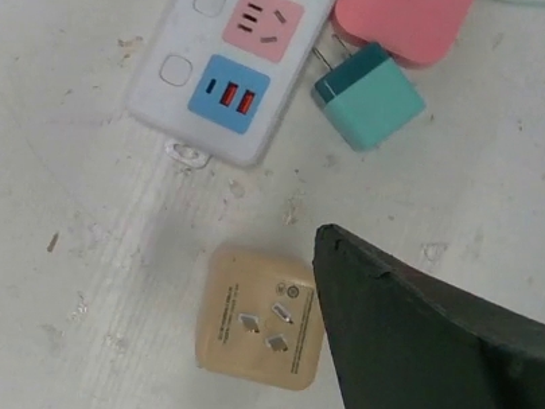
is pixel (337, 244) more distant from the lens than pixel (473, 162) Nope.
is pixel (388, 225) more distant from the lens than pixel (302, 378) Yep.
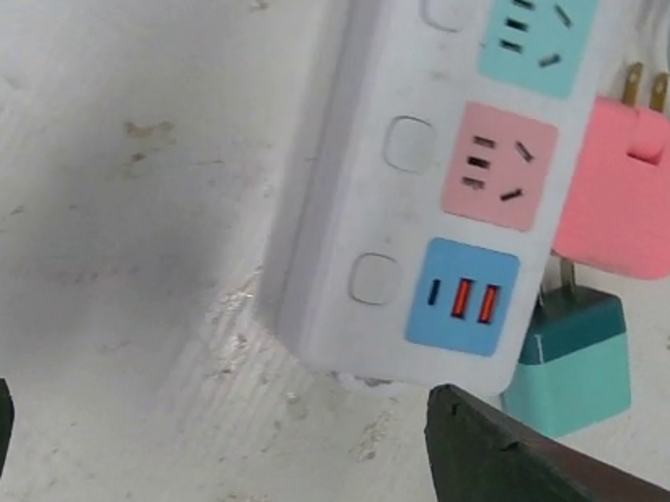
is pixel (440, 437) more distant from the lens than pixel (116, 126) Nope.
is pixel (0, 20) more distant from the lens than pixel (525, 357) Nope.
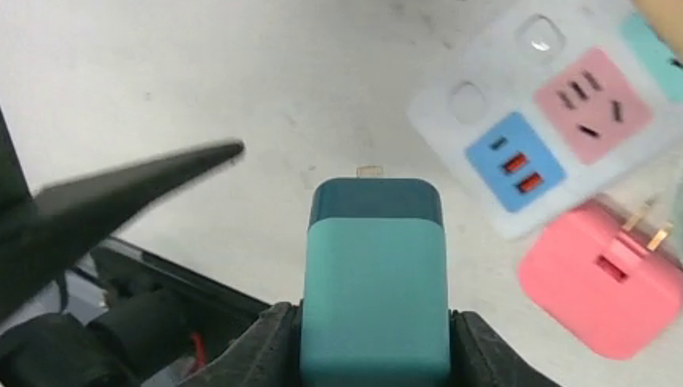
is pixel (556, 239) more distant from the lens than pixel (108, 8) Nope.
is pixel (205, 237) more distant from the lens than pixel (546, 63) Yep.
